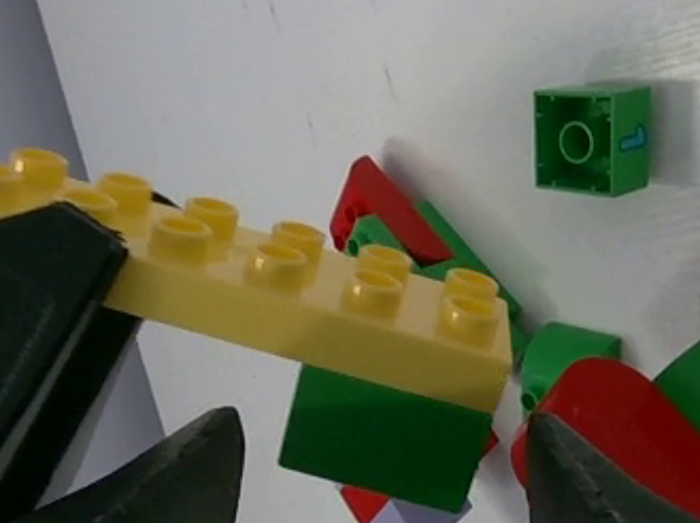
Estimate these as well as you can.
Which direction, right or left, should a viewer glance to move from the green lego located at x=384, y=430 over to the green cube located at x=594, y=137 in this picture? right
If the green lego located at x=384, y=430 shifted slightly left in the frame, would the horizontal distance between the green lego located at x=384, y=430 and the green cube located at x=594, y=137 shrink? no
